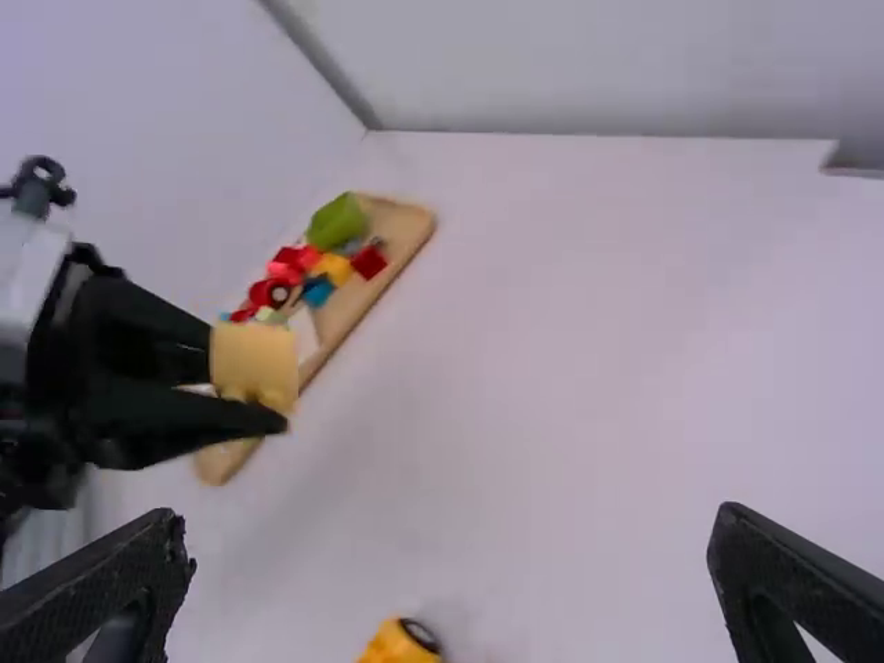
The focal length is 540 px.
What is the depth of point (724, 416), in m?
0.295
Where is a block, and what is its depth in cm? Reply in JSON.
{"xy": [339, 221], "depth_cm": 65.1}
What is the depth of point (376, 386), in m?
0.496
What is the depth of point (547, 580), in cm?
29.9
